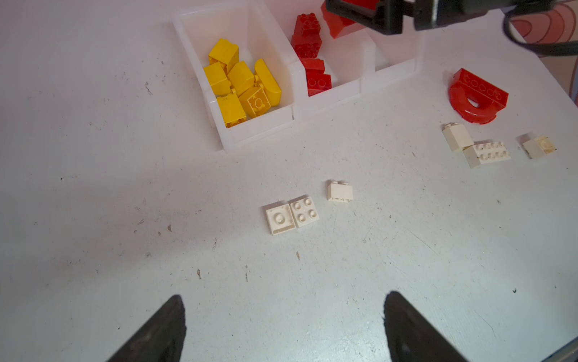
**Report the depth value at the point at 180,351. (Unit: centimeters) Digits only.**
9.3

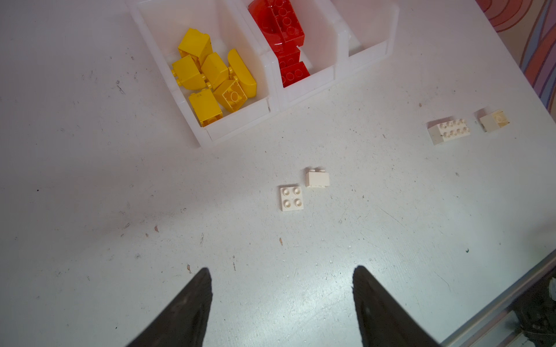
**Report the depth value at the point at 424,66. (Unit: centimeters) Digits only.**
40.0

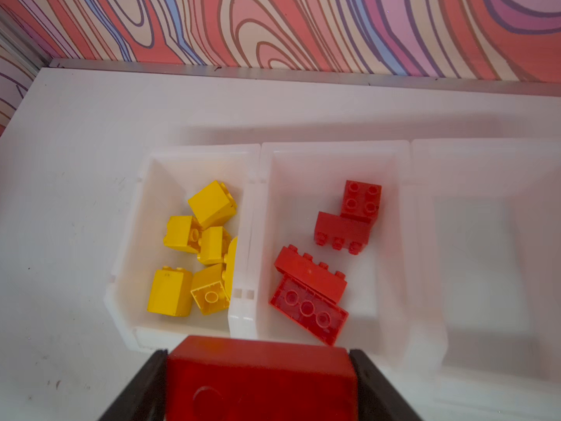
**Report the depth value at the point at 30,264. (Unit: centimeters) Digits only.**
30.9

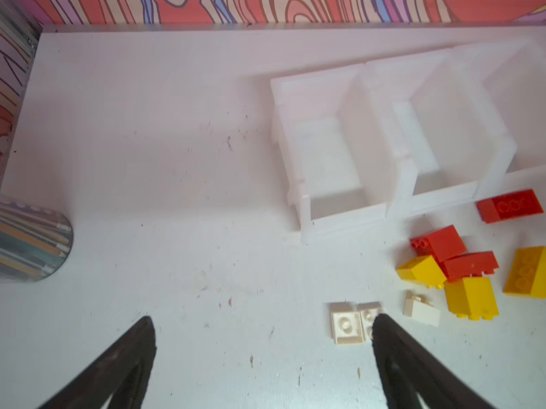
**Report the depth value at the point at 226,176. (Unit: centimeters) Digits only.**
32.2

